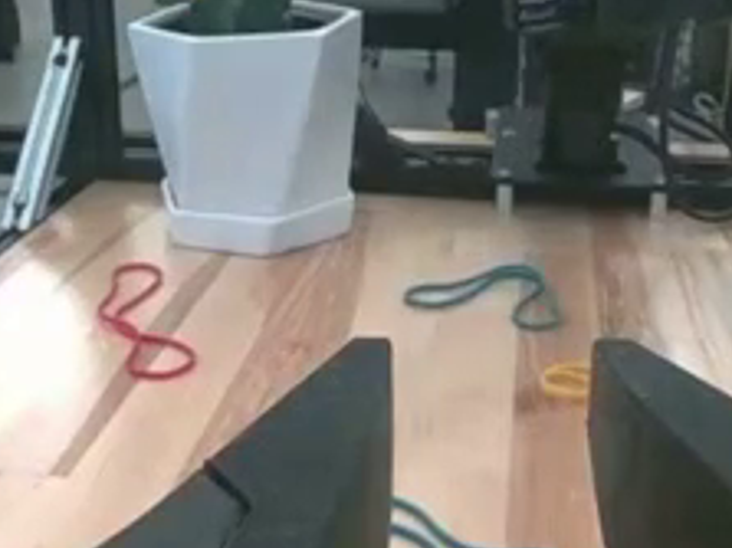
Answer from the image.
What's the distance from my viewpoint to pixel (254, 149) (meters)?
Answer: Depth: 0.637 m.
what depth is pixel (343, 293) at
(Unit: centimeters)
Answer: Approximately 61.3 cm.
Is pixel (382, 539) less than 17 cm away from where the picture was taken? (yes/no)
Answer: yes
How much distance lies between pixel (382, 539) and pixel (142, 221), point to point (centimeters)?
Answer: They're about 64.6 cm apart.
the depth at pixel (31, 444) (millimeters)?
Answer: The depth is 465 mm.
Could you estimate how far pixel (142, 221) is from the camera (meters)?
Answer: 0.721 m, roughly.
